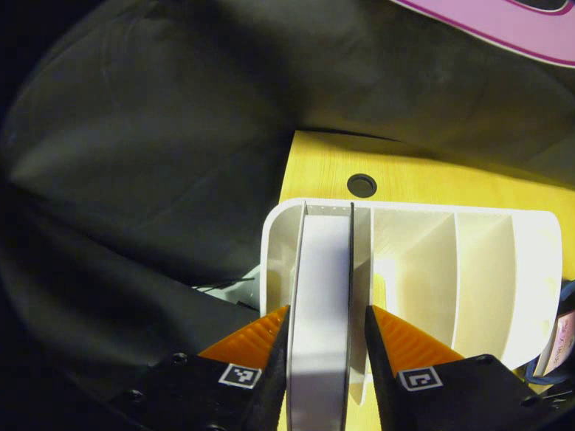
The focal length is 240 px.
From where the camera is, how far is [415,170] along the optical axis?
421 mm

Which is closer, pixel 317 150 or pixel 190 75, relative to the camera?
pixel 190 75

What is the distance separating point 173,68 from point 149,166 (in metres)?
0.184

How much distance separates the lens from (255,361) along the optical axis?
0.089 m

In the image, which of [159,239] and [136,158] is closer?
[136,158]

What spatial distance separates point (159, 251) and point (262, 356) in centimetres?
44.2

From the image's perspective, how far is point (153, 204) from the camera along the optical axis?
373 millimetres

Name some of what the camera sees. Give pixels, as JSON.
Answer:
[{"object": "white bookshelf", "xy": [491, 266]}, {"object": "book", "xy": [321, 310]}]

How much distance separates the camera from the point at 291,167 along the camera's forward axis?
447 millimetres

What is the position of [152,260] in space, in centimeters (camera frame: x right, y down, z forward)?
(-30.1, 10.9, 44.9)

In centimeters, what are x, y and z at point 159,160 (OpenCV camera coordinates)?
(-20.7, -9.3, 32.5)

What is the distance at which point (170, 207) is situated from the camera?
0.406 meters

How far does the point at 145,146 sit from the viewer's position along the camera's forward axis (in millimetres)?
288

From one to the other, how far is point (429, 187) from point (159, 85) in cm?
49.6

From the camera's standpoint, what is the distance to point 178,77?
0.201m

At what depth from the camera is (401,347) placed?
8.9 cm

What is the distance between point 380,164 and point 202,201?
0.365 metres
